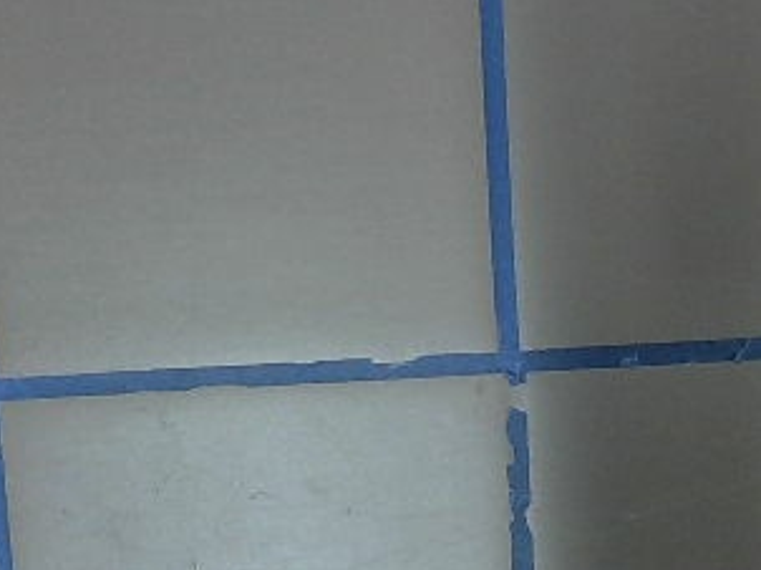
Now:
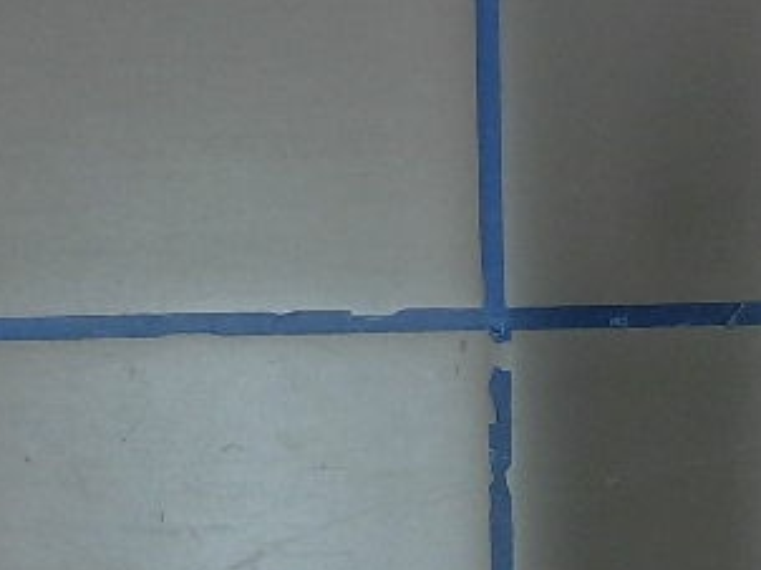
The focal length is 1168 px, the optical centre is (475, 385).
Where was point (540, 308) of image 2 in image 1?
[553, 350]
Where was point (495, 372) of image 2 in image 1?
[512, 413]
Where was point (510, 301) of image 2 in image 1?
[524, 344]
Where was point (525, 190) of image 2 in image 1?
[535, 238]
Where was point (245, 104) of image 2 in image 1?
[267, 166]
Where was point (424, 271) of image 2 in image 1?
[441, 318]
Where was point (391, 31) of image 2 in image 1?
[403, 93]
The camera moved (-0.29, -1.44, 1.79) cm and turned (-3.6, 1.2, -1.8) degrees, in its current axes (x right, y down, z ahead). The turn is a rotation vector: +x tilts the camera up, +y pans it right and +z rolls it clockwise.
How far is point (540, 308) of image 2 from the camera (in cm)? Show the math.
Match in image 1: (553, 350)
Lens distortion: small
With the camera's turn undone = (553, 350) rotated by (3.6, -1.2, 1.8) degrees = (531, 279)
Parallax in y = 279 − 308 = -29 px
Pixels from centre = 279 − 385 = -106 px
Depth = (focal length × move down − pixels from centre × move ahead) / parallax = (1168 × (-1.44) − (-106) × 1.79) / (-29) = (-1681.92 − (-189.74)) / (-29) = -1492.18 / (-29) = 51.5 cm
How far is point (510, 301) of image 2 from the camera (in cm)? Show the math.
Match in image 1: (524, 344)
Lens distortion: small
With the camera's turn undone = (524, 344) rotated by (3.6, -1.2, 1.8) degrees = (502, 272)
Parallax in y = 272 − 301 = -29 px
Pixels from centre = 272 − 385 = -113 px
Depth = (focal length × move down − pixels from centre × move ahead) / parallax = (1168 × (-1.44) − (-113) × 1.79) / (-29) = (-1681.92 − (-202.27)) / (-29) = -1479.65 / (-29) = 51.0 cm
